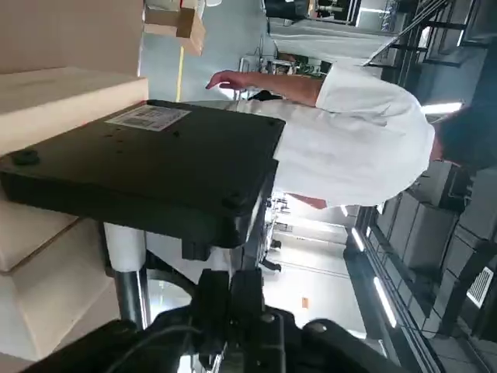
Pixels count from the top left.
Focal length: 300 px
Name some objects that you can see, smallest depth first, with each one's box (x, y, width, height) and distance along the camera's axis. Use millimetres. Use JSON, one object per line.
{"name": "black rectangular device", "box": [0, 100, 284, 148], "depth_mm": 185}
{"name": "white cylinder", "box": [104, 223, 42, 49], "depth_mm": 207}
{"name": "metal pole", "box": [104, 223, 46, 106], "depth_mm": 207}
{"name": "cardboard box", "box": [0, 0, 144, 75], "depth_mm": 370}
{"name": "cardboard box", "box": [144, 8, 62, 48], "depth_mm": 1617}
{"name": "ceiling light", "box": [374, 277, 23, 51], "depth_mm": 4636}
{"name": "metal pole", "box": [423, 21, 44, 9], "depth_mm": 4778}
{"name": "ceiling light", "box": [352, 228, 13, 24], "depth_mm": 6653}

